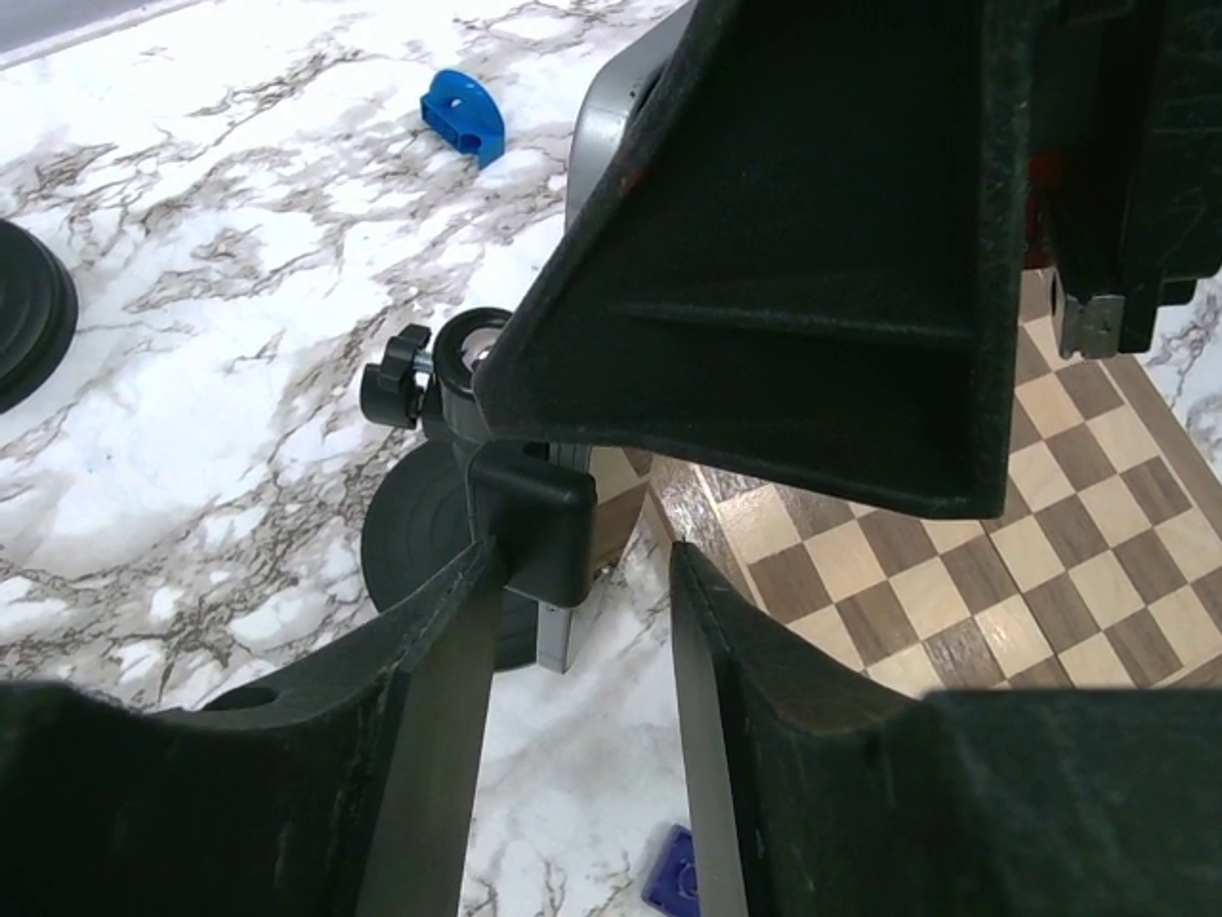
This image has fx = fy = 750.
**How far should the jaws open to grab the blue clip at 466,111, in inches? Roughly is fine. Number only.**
2

